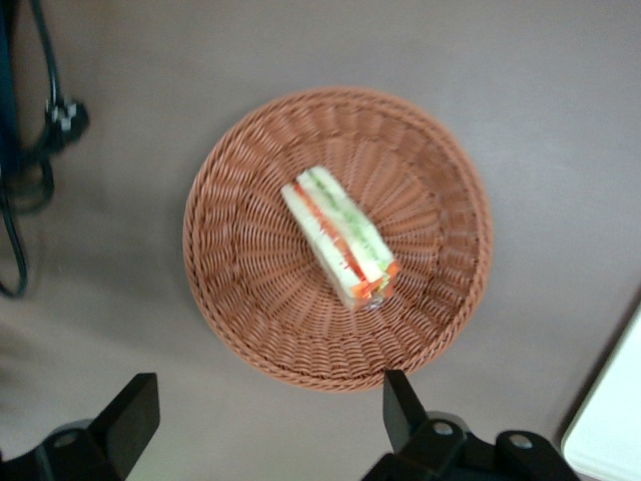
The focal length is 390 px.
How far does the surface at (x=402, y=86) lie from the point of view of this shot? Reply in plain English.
Roughly 0.390 meters.
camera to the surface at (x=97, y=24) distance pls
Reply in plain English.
That's 0.382 meters.
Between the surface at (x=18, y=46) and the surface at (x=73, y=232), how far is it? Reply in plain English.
~0.190 meters
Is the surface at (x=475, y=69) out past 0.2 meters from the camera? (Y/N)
Y
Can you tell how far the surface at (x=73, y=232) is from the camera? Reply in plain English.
Around 0.426 meters.
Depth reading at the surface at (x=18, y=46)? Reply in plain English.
About 0.386 meters from the camera.
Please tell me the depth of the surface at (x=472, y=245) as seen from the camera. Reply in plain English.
The surface at (x=472, y=245) sits about 0.375 meters away.
